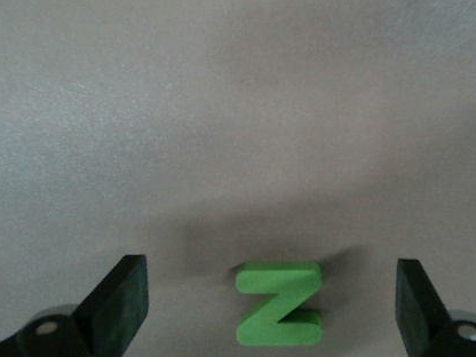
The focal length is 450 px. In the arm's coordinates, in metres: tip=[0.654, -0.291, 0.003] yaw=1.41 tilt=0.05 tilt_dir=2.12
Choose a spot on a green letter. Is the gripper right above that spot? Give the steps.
Green letter: at (275, 323)
Going straight down, the gripper lands at: (272, 280)
Gap right in the image ≈ 0.001 m
Gap up in the image ≈ -0.017 m
Image right, in the arm's axes = (cos(yaw), sin(yaw)) = (cos(1.41), sin(1.41)) = (0.160, 0.987)
Image up, in the arm's axes = (-sin(yaw), cos(yaw)) = (-0.987, 0.160)
Move = gap right × image right + gap up × image up = 0.001 × (0.160, 0.987) + (-0.017) × (-0.987, 0.160) = (0.017, -0.002) m
Goal = tip + move = (0.654, -0.291) + (0.017, -0.002) = (0.671, -0.293) m
Distance to move = √(0.017² + (-0.002)²) = 0.017 m
Lined up (within 0.02 m)? 0.017 < 0.02, so yes
